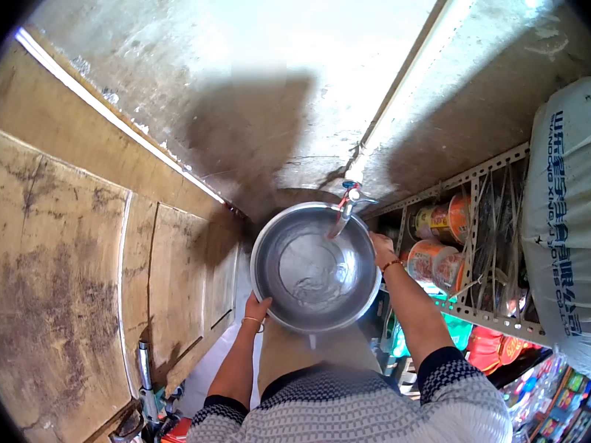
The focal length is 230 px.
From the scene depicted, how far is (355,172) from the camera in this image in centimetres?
48.3

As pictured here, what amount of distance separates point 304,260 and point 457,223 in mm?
470

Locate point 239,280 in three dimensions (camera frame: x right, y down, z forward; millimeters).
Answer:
(-346, 361, 1331)

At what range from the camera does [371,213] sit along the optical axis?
90.8 cm

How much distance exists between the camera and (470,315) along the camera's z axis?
0.928 feet

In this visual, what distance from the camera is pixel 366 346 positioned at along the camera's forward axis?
53.2cm

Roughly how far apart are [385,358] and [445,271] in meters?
0.529

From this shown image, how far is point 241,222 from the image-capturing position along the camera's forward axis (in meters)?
1.117

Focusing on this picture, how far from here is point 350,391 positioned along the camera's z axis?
0.239m

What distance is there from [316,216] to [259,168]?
25.2 centimetres

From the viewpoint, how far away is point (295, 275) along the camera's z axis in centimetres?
70.9

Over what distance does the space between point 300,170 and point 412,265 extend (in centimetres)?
40.0

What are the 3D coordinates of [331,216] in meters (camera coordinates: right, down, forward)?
(0.117, -0.017, 0.745)

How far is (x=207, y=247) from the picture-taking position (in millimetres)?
760

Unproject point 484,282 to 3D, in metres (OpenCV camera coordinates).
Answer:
(0.301, 0.094, 0.259)

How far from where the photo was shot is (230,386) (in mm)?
321

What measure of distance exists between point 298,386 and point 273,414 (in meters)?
0.081

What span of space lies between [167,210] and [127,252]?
0.173m
